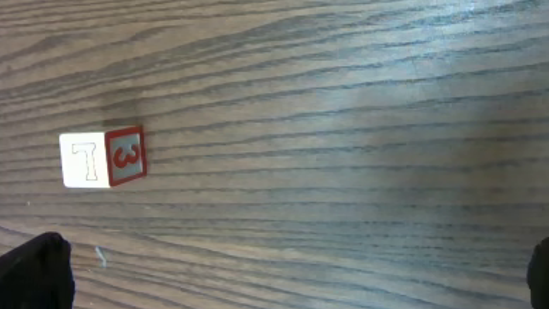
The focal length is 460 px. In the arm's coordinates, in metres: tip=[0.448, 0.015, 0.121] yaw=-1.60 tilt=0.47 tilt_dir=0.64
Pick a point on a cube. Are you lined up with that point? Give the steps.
Cube: pixel (105, 155)
Going straight down, the gripper lands at: (394, 148)
Gap right in the picture: about -0.143 m
Gap up in the picture: about -0.008 m
Picture right, in the arm's axes = (cos(yaw), sin(yaw)) = (cos(-1.60), sin(-1.60)) = (-0.029, -1.000)
Picture up, in the arm's axes = (-sin(yaw), cos(yaw)) = (1.000, -0.029)
Move = gap right * picture right + gap up * picture up = -0.143 * (-0.029, -1.000) + (-0.008) * (1.000, -0.029) = (-0.004, 0.143) m
New position = tip + move = (0.448, 0.015) + (-0.004, 0.143) = (0.444, 0.158) m
Length of the move = sqrt((-0.004)^2 + 0.143^2) = 0.143 m
Lined up (within 0.02 m)? 0.143 >= 0.02, so no
